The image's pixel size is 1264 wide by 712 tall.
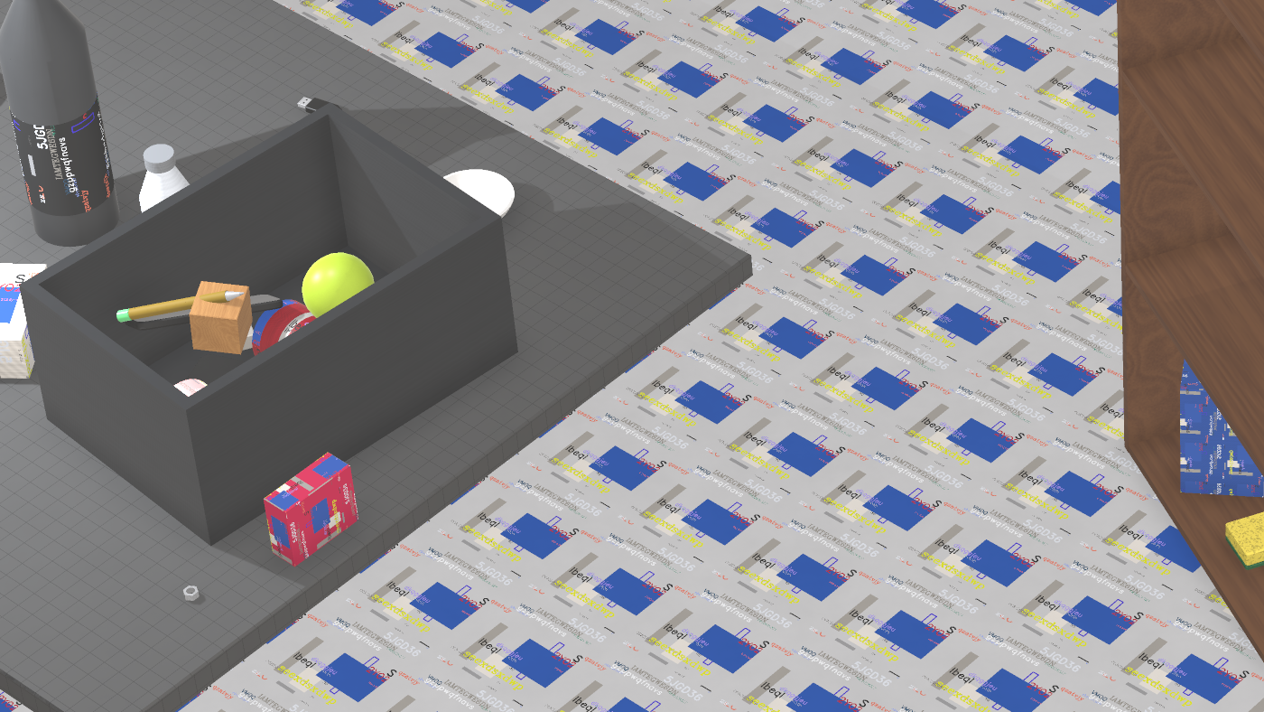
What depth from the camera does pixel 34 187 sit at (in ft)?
15.95

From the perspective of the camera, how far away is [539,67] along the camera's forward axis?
6.43 m

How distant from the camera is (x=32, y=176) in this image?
4853 mm

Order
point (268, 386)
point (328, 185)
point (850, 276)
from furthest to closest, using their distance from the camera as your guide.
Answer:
point (850, 276) → point (328, 185) → point (268, 386)

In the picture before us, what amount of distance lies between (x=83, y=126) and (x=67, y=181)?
0.211 feet

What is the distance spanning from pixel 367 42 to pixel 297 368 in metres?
2.03

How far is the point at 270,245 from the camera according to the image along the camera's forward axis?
4781mm

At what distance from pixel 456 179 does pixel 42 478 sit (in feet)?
1.81

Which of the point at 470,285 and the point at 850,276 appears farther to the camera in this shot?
the point at 850,276

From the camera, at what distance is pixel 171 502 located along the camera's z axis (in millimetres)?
4563

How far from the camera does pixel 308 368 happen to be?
4.52 m

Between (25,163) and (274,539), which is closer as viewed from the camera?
(274,539)

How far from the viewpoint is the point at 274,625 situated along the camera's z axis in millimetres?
4476

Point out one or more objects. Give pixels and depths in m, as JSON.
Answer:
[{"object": "box", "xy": [311, 509], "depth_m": 4.492}, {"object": "marker", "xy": [173, 305], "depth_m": 4.586}]

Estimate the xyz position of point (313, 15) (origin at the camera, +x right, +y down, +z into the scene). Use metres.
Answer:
(-0.429, -0.459, 6.552)

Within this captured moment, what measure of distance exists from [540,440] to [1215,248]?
33.88 inches

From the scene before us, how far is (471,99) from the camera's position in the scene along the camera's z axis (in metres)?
6.38

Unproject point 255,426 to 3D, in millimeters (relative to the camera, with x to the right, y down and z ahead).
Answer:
(-349, 65, 4508)
